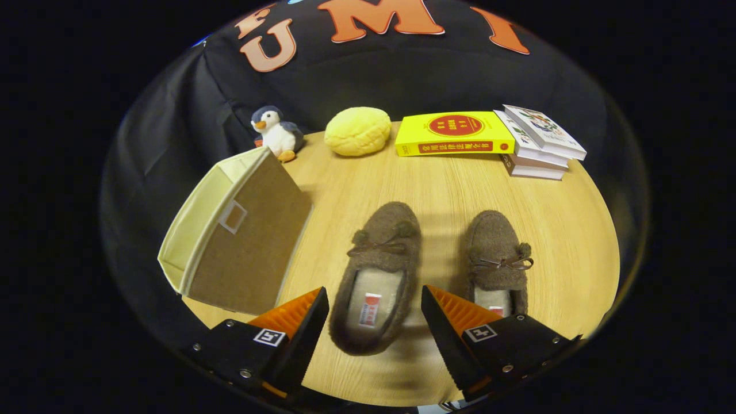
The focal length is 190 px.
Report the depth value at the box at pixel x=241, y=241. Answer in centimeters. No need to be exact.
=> The depth is 19 centimeters.
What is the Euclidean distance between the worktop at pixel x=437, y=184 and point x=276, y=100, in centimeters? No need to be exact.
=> It comes to 80 centimeters.
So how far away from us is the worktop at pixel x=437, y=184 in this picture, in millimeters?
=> 329 millimeters from the camera.
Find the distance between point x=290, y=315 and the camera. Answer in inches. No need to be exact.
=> I'd say 4 inches.
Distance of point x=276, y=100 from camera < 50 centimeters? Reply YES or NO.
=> NO
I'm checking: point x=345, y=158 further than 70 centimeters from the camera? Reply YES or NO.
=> NO
